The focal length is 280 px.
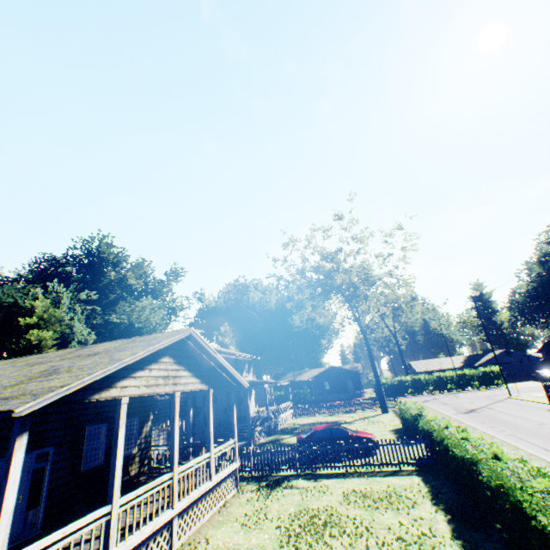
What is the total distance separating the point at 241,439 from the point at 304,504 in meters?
16.4

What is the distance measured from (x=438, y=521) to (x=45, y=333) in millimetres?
34418

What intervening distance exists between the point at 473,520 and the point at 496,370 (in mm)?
48318

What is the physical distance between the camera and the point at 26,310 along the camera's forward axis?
31828mm

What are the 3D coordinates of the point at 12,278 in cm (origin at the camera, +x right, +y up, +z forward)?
(-4019, -59, 4209)

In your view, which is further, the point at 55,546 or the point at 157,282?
the point at 157,282

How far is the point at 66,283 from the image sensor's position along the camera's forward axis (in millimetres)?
37250

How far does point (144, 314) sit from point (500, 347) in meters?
80.4

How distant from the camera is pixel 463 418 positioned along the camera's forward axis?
2320 cm

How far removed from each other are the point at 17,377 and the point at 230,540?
7976mm

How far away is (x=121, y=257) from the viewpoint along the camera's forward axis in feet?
141

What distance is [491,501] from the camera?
23.9ft

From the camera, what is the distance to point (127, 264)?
43594mm

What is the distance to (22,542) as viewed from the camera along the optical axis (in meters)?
7.79

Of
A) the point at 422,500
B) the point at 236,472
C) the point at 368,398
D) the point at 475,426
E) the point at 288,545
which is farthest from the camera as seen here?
the point at 368,398

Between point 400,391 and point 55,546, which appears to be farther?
point 400,391

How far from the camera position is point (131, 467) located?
13.4m

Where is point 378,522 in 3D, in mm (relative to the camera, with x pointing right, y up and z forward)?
(3277, -7819, 8703)

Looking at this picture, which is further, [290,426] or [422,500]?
[290,426]

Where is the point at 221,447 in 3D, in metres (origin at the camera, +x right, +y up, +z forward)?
(-2.38, -7.64, 12.20)

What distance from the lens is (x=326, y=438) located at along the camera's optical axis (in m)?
16.3

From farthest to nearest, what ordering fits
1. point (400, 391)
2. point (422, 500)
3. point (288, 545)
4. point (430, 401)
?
1. point (400, 391)
2. point (430, 401)
3. point (422, 500)
4. point (288, 545)

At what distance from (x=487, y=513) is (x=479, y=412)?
22.4m
